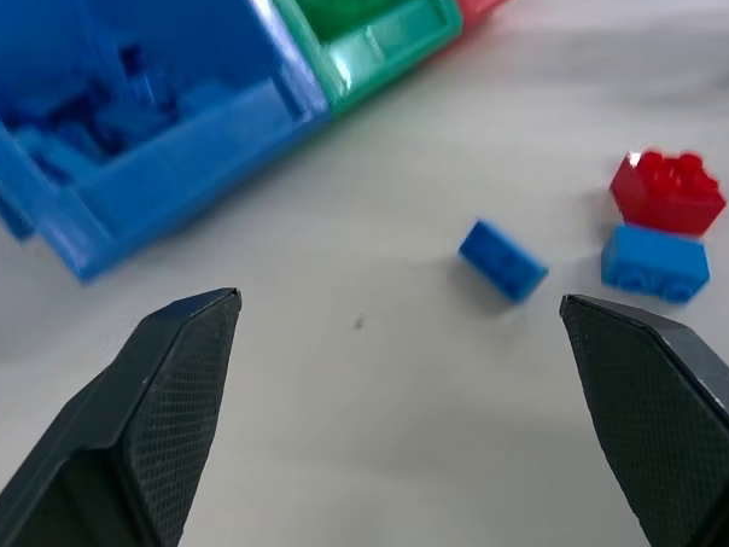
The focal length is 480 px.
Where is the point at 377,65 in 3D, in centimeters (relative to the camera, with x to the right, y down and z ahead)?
(0.6, -10.0, 22.8)

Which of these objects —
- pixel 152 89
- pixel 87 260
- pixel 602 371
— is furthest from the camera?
pixel 152 89

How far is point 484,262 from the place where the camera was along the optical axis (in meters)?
0.179

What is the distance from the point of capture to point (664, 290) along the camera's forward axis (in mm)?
175

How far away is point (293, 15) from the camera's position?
201 millimetres

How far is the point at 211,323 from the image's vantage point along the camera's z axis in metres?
0.084

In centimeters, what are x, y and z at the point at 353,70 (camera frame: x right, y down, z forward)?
(-0.5, -9.3, 21.8)

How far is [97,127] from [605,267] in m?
0.231

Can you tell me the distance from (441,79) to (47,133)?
204 millimetres

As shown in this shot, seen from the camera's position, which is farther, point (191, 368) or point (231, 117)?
point (231, 117)

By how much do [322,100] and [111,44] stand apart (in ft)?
0.409

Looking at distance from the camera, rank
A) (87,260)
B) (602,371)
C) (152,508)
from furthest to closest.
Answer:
1. (87,260)
2. (602,371)
3. (152,508)

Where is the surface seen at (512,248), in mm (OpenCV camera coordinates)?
(54, -9, 175)

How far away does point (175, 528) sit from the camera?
0.068 meters

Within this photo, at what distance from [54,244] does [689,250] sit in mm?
224

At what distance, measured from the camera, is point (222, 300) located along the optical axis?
0.091m

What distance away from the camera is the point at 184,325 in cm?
7.4

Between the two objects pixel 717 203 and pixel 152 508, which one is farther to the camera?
pixel 717 203

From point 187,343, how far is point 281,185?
0.148 meters

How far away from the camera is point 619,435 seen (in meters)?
0.078

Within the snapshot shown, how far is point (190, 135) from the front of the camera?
17.5 cm

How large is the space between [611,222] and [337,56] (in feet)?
0.457

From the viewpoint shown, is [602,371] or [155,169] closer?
[602,371]
